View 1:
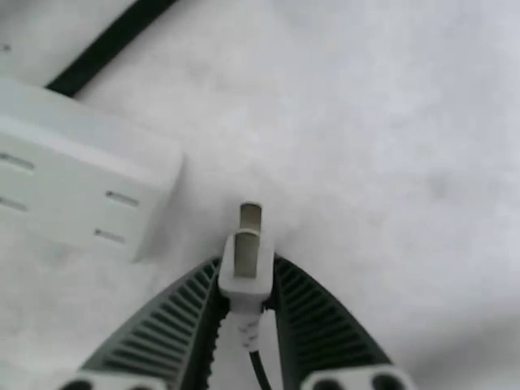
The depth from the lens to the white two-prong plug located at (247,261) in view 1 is 0.107 m.
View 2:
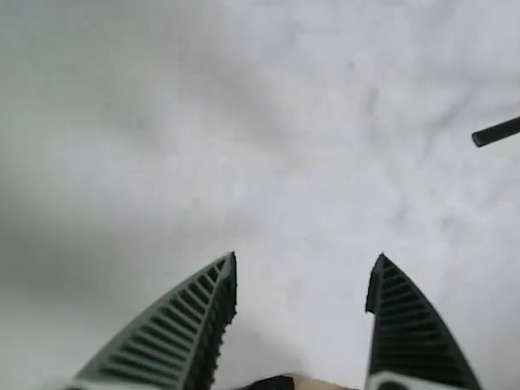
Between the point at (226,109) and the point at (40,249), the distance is 0.104 m.
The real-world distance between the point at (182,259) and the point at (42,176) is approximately 0.066 m.
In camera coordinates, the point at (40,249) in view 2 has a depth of 0.164 m.
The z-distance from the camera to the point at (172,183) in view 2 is 0.147 m.
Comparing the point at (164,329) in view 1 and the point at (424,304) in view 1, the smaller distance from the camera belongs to the point at (164,329) in view 1.
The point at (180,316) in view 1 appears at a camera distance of 0.092 m.
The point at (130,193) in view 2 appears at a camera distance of 0.149 m.
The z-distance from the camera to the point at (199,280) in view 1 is 0.110 m.
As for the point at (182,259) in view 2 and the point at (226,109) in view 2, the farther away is the point at (182,259) in view 2.
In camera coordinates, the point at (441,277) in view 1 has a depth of 0.160 m.
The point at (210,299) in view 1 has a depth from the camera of 0.102 m.
